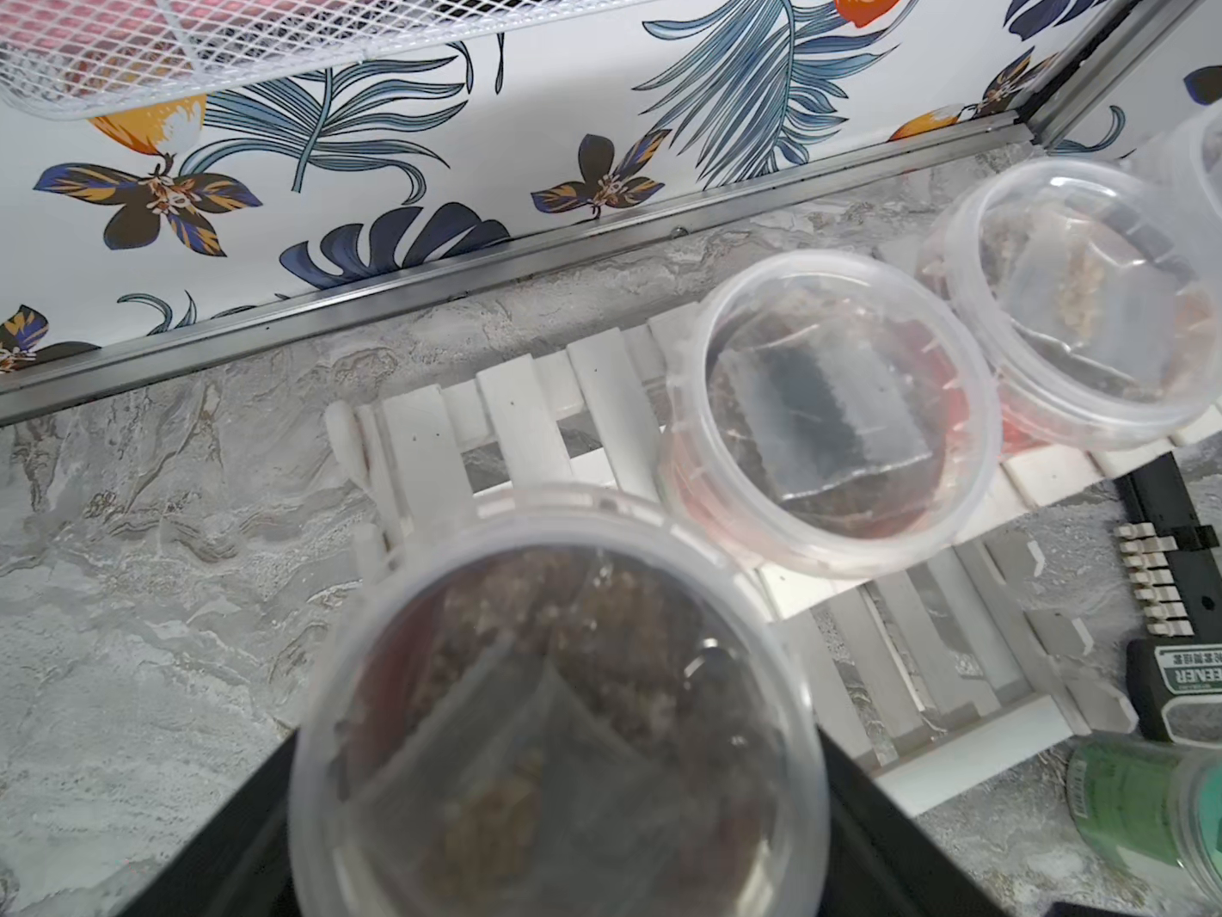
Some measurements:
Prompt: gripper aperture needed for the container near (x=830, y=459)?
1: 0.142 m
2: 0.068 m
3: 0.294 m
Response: 2

